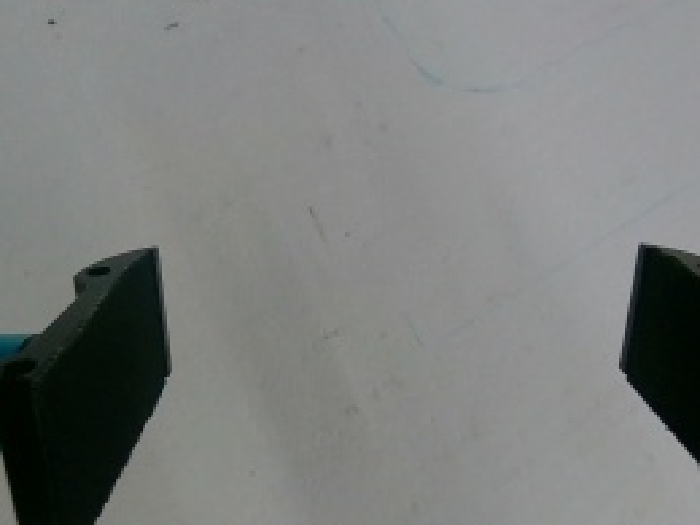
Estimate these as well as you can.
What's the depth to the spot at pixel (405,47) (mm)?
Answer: 225mm
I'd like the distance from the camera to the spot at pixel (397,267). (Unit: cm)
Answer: 21.8cm
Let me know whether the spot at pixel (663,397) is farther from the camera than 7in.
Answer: No
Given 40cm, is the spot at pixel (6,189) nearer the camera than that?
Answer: Yes
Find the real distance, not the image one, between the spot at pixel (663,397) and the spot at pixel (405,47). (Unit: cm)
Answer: 16.9cm
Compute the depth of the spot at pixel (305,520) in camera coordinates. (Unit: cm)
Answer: 20.5cm
